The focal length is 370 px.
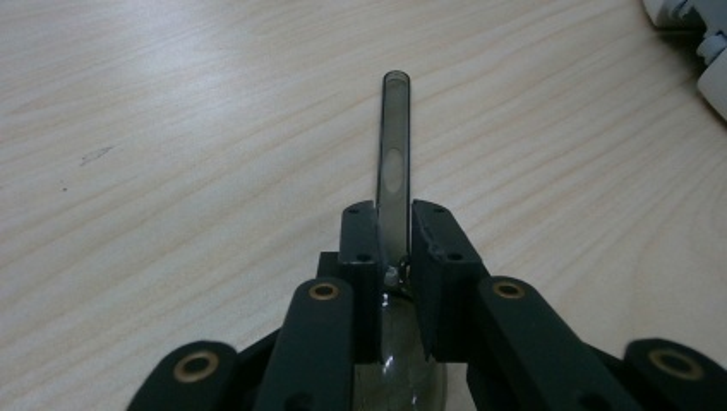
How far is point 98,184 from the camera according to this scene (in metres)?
0.128

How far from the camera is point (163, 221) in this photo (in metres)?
0.122

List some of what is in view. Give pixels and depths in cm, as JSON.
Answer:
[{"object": "spoon", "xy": [395, 146], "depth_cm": 13.2}]

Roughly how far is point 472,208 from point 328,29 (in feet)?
0.352

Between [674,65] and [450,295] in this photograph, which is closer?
[450,295]

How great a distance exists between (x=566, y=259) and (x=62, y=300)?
15.5cm

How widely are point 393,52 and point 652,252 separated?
0.411 feet

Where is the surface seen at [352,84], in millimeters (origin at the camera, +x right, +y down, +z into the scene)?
(-5, -50, 154)

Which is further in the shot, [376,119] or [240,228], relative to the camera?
[376,119]

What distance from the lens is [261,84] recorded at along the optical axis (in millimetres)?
153

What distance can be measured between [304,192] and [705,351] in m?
0.130

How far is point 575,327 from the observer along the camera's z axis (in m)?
0.109

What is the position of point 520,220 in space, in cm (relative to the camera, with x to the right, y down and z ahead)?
(5.3, 0.5, 12.6)

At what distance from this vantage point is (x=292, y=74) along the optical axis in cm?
15.7

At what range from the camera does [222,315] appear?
10.8 centimetres

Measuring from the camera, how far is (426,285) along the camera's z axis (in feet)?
0.276

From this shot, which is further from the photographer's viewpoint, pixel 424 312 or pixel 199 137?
pixel 199 137

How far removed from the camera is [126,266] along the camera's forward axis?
0.114 metres
